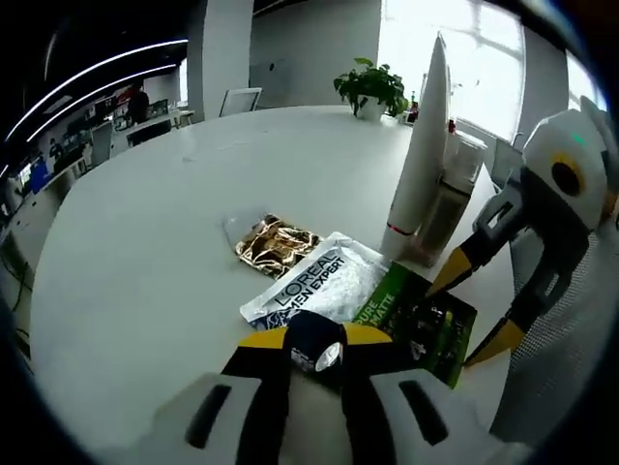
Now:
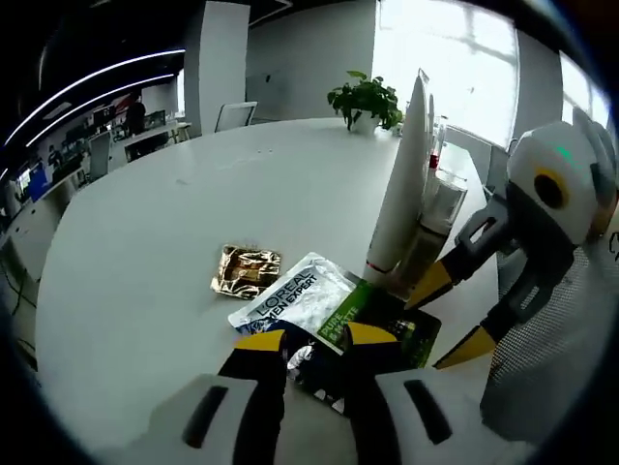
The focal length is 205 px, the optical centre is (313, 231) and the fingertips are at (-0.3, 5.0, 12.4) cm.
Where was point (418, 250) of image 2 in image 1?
[440, 209]
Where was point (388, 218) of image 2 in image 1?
[409, 179]
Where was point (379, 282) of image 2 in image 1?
[401, 251]
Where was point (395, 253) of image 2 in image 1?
[417, 213]
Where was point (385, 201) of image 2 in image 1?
[406, 164]
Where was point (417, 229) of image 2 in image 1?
[439, 189]
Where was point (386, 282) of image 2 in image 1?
[409, 248]
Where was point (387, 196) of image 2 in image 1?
[408, 159]
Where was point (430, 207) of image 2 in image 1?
[451, 167]
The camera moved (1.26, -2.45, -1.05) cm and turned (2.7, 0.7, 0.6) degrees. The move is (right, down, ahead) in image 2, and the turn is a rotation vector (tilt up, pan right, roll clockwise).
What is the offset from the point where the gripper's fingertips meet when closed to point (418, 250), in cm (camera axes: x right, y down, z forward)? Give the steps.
In image 1: (440, 209)
Lens distortion: too large to triangulate
Depth by eye ≈ 15.0 cm
Right of the camera ≈ 8.5 cm
Down from the camera ≈ 1.5 cm
From the fingertips = (right, down, depth) - fingertips = (8.5, 1.5, 15.0) - (-0.3, 5.0, 12.4) = (8.8, -3.5, 2.6) cm
If I closed now, would that point be between the fingertips? no
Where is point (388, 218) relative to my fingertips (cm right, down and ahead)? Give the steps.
In image 1: (409, 179)
Lens distortion: too large to triangulate
Depth by eye ≈ 14.2 cm
Right of the camera ≈ 5.4 cm
Down from the camera ≈ -1.0 cm
From the fingertips = (right, down, depth) - fingertips = (5.4, -1.0, 14.2) - (-0.3, 5.0, 12.4) = (5.7, -6.0, 1.8) cm
If I closed now, would that point be between the fingertips? no
